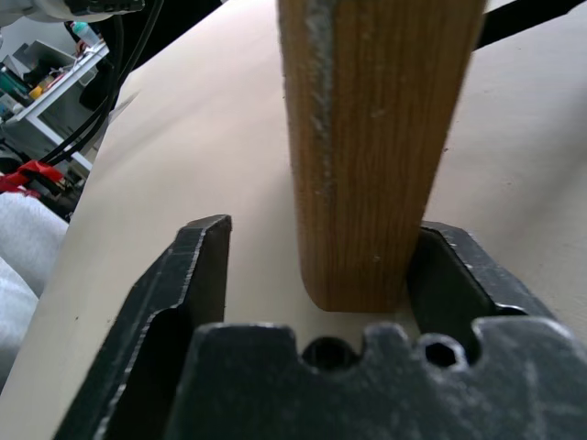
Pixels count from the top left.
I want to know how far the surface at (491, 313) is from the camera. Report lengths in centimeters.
6.2 centimeters.

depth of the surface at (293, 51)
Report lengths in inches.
2.6 inches.

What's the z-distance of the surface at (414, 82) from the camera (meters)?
0.063 meters.

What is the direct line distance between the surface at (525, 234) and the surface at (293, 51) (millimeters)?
78 millimeters.

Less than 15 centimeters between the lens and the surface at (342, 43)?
Yes.

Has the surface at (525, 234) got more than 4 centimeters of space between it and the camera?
Yes.

